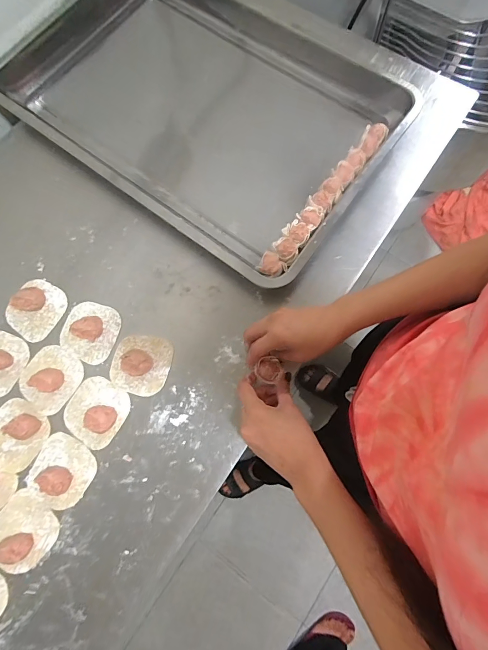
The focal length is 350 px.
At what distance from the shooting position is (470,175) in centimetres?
90.0

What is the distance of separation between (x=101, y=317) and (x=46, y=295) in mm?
89

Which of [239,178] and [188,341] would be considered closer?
[188,341]

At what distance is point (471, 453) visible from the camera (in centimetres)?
16.3

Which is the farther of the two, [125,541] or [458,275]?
[125,541]

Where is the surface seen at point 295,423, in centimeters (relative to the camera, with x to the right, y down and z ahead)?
(5.9, 10.5, 39.0)

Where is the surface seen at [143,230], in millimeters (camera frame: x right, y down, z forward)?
(-147, -145, 520)

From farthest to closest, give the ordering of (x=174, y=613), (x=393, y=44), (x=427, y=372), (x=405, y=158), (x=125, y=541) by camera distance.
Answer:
(x=174, y=613) > (x=393, y=44) > (x=405, y=158) > (x=125, y=541) > (x=427, y=372)

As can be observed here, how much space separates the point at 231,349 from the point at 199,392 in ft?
0.23

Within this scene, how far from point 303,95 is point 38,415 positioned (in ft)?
2.07

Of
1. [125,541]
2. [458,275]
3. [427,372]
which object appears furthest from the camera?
[125,541]

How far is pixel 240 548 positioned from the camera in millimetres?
1160

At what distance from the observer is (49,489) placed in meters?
0.45

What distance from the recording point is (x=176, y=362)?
1.594 feet

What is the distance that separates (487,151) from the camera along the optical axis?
2.638ft

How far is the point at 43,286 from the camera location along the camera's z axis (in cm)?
52.0

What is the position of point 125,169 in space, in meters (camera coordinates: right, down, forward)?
(-0.184, -0.248, 0.541)

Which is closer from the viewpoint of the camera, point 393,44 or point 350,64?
point 350,64

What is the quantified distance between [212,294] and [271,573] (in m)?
1.03

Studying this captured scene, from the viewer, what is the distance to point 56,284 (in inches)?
20.47

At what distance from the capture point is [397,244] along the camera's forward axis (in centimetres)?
129.7

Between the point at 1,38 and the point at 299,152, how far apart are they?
1.668 feet

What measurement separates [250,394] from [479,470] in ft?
0.88
